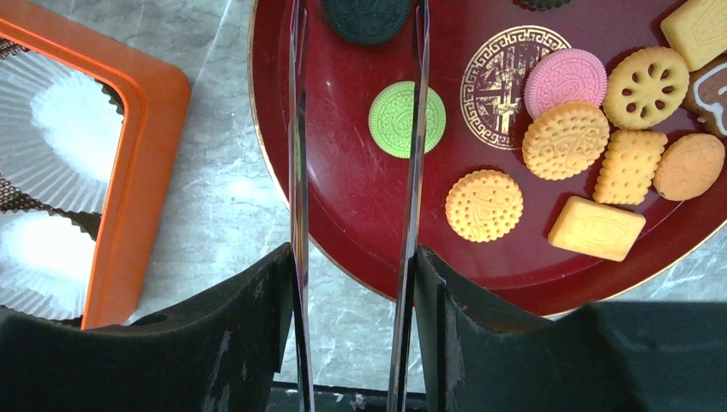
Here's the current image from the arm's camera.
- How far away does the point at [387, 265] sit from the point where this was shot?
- 262 millimeters
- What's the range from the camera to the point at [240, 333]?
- 82 millimeters
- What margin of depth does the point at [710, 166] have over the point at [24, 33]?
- 68 millimeters
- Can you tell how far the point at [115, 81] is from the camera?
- 163 millimeters
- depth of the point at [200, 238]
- 260 millimeters
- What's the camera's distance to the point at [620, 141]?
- 221 millimeters
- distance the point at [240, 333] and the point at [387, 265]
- 185 millimeters
